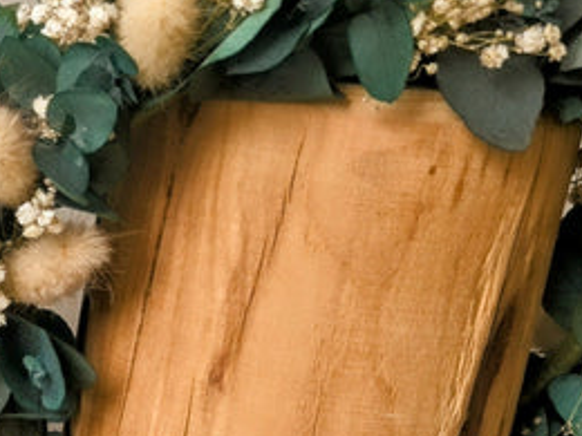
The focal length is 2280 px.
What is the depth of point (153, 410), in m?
0.607
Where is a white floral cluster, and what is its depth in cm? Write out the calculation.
Pixel: (471, 34)
Edges: (410, 21), (560, 36)
Size in pixels = √((560 - 410)² + (36 - 21)²) = 151 px
True size ≈ 3.7 cm
Depth = focal length × true size / size in pixels = 2280 × 3.7 / 151 = 55.9 cm
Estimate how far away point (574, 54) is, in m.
0.570
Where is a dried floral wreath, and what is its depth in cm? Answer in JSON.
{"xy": [374, 23], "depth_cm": 55.7}
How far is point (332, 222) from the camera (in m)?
0.577
